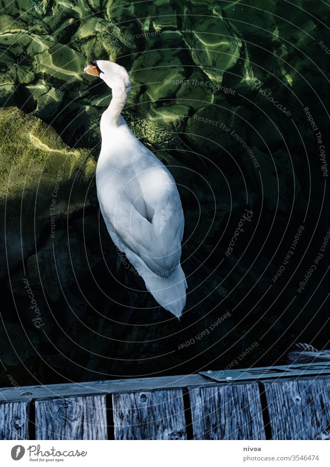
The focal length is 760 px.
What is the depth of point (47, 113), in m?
2.17
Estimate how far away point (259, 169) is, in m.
2.20
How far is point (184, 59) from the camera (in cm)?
221.0
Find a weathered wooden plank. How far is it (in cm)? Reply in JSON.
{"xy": [227, 412], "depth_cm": 150.5}
